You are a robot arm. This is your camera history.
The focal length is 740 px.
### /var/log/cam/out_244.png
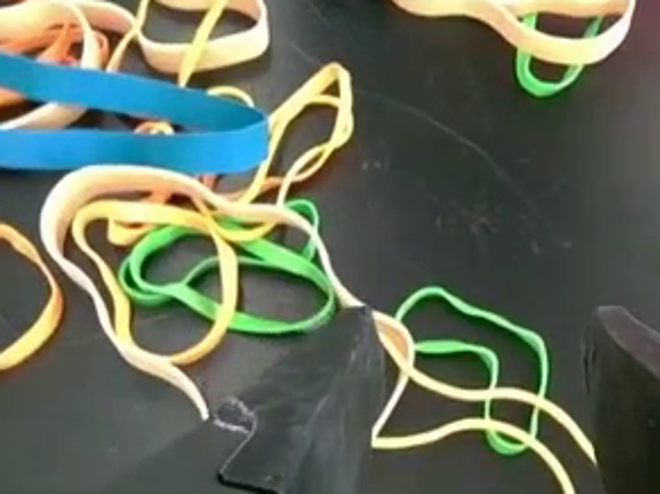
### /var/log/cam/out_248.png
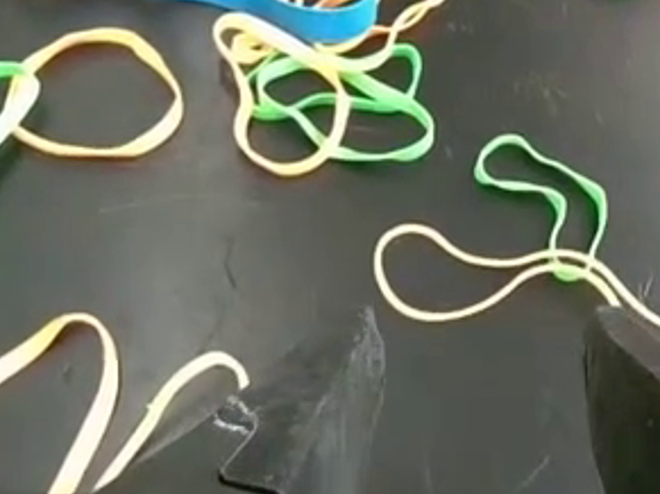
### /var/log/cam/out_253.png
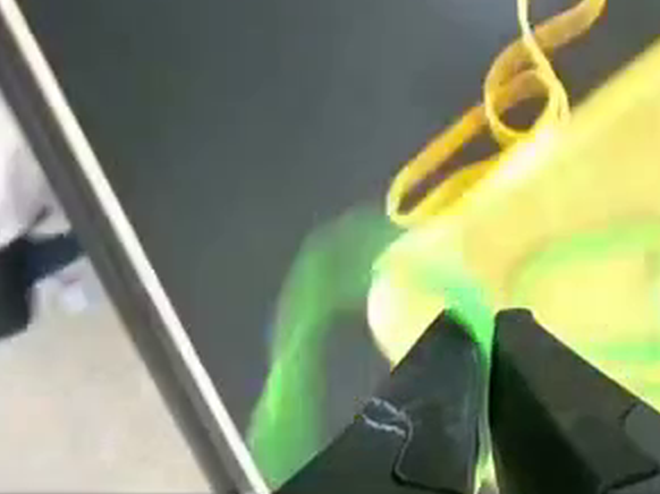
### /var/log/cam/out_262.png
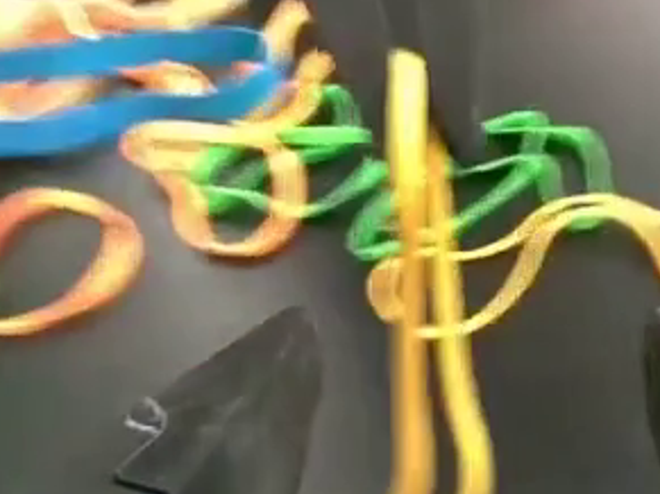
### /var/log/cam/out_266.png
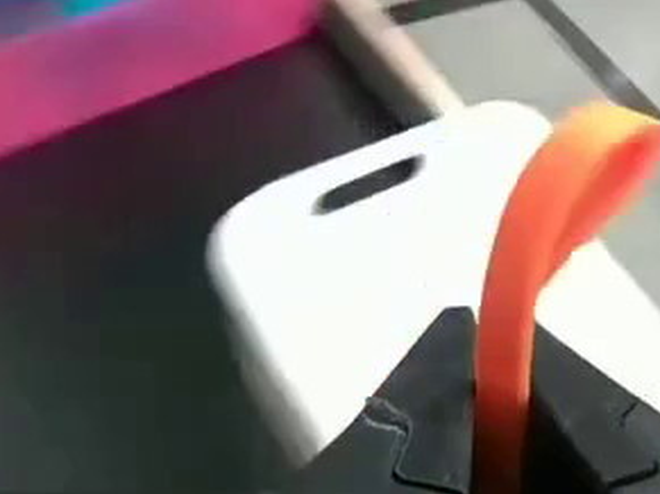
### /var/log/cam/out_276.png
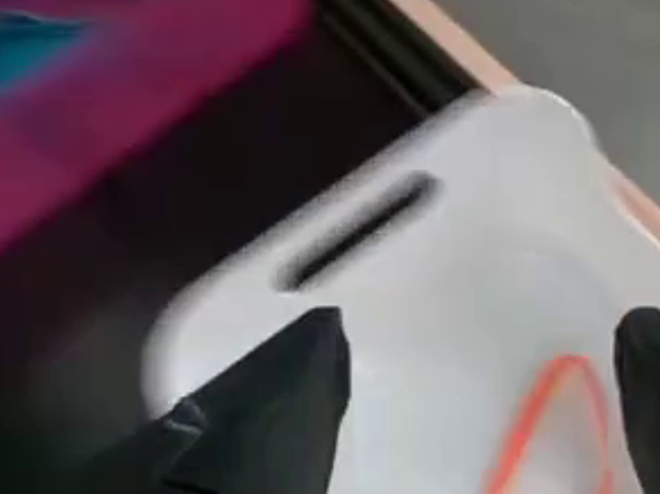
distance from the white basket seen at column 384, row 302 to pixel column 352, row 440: 4.8 cm
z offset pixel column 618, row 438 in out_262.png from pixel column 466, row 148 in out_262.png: 10.2 cm
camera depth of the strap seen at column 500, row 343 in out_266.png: 8.0 cm
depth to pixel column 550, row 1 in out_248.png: 32.2 cm
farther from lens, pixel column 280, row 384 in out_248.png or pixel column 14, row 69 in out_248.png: pixel column 14, row 69 in out_248.png
